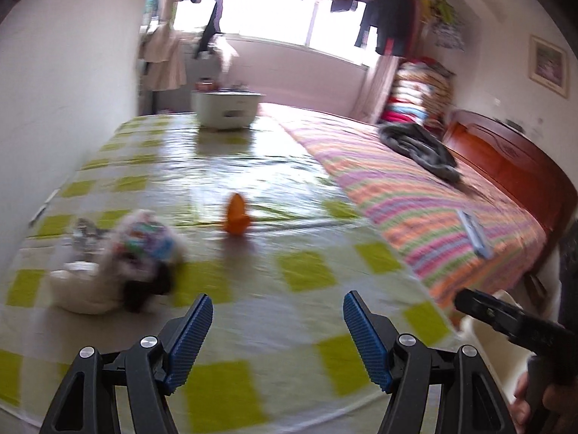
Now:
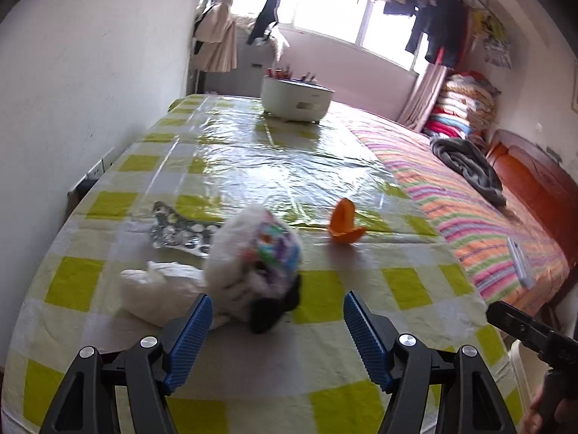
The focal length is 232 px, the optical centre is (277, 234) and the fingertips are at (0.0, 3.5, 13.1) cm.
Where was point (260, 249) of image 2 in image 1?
[128, 243]
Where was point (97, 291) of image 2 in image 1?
[39, 292]
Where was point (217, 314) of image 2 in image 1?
[107, 299]
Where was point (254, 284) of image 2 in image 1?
[123, 271]
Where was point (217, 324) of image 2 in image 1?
[108, 307]
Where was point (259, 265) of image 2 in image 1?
[130, 255]
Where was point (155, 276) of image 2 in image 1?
[67, 273]
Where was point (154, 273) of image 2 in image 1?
[66, 270]
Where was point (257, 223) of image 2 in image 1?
[131, 223]
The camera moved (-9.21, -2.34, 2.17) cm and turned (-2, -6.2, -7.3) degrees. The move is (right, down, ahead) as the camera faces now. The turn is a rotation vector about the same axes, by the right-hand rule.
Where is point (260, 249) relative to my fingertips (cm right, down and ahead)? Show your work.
In image 1: (128, 243)
Lens distortion: too large to triangulate
Depth ≈ 15.6 cm
Right of the camera = (x − centre x) × depth ÷ focal length = (260 − 277) × 15.6 ÷ 232 = -1.1 cm
Down from the camera = (y − centre y) × depth ÷ focal length = (249 − 234) × 15.6 ÷ 232 = 1.0 cm
Offset = (right, down, depth) − fingertips = (-1.1, 1.0, 15.6) − (0.0, 3.5, 13.1) = (-1.1, -2.5, 2.5) cm
Between the fingers? no
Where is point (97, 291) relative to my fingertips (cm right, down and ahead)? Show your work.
In image 1: (39, 292)
Lens distortion: large, but it mostly cancels out here
With the camera's turn undone = (39, 292) rotated by (2, 6.2, 7.3) degrees = (82, 252)
Parallax in y = 252 − 291 = -39 px
Pixels from centre = 252 − 234 = 18 px
Depth = (focal length × move down − pixels from centre × move ahead) ÷ parallax = (232 × (-2.34) − 18 × 2.17) ÷ (-39) = (-542.88 − 39.06) ÷ (-39) = -581.94 ÷ (-39) = 14.9 cm
Right of the camera ≈ -15.4 cm
Down from the camera ≈ 4.8 cm
Offset = (right, down, depth) − fingertips = (-15.4, 4.8, 14.9) − (0.0, 3.5, 13.1) = (-15.4, 1.3, 1.8) cm
Between the fingers? no
